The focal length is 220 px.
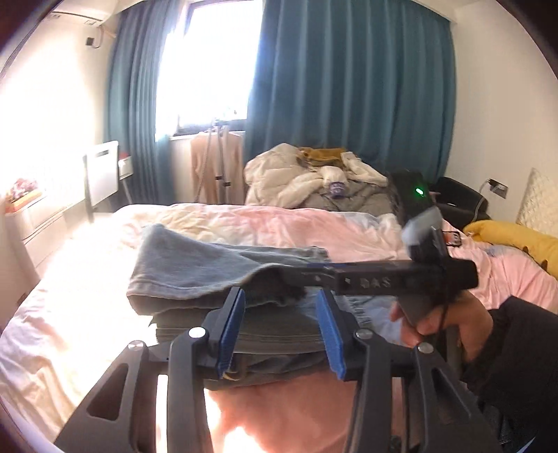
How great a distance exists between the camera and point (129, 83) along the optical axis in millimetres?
1104

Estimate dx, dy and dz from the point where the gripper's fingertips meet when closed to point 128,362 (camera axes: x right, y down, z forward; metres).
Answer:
(-0.056, 0.012, -0.075)

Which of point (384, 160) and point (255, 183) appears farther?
point (384, 160)

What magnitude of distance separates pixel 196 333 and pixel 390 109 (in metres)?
1.765

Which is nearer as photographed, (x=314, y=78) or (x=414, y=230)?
(x=414, y=230)

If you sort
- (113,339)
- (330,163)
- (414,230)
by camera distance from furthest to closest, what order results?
(330,163) > (113,339) > (414,230)

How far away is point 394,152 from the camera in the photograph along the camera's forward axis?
144.6 cm

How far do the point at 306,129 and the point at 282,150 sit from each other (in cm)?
27.2

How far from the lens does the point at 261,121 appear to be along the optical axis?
134.8 cm

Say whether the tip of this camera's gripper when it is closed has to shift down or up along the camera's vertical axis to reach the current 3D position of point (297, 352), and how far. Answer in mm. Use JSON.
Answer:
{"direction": "down", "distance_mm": 97}

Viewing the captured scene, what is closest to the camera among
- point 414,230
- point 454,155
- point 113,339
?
point 414,230

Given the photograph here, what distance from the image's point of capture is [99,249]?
1.352 feet

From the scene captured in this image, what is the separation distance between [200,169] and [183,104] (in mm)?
661

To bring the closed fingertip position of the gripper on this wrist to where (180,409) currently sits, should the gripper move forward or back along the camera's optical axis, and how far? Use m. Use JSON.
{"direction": "back", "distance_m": 0.088}

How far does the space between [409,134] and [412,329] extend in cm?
178.0

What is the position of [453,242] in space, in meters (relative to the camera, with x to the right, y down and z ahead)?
(0.574, 0.013, 0.537)

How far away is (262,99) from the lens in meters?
1.269

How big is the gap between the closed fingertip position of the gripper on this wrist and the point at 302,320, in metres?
0.137

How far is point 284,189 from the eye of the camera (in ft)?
3.680

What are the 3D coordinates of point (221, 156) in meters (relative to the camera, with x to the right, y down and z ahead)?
(-0.391, -0.551, 1.353)

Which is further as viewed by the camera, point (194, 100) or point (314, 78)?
point (194, 100)

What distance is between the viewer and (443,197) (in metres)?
1.348

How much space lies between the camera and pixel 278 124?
1366mm

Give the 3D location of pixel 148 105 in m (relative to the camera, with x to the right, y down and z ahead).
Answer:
(-1.018, -1.035, 1.199)

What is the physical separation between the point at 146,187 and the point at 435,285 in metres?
1.903

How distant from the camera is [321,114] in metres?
1.342

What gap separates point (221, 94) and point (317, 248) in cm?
161.2
